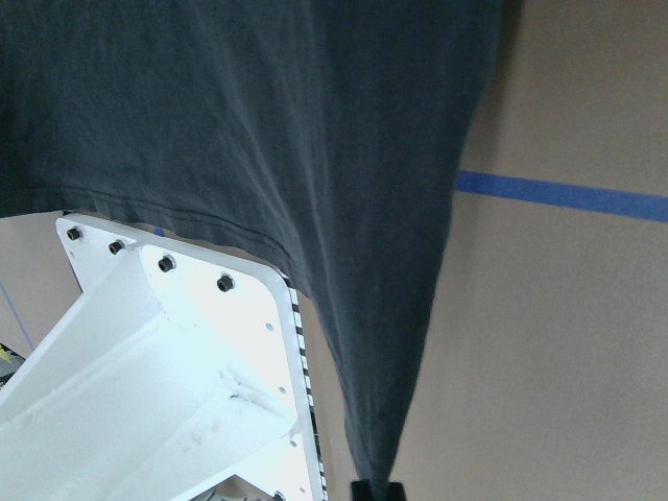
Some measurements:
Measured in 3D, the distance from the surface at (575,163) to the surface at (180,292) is 286 millimeters.
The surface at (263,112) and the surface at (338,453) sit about 273 millimeters from each other.
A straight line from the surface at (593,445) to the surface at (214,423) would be 257 millimeters long.
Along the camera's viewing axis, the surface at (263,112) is 247 millimeters out.
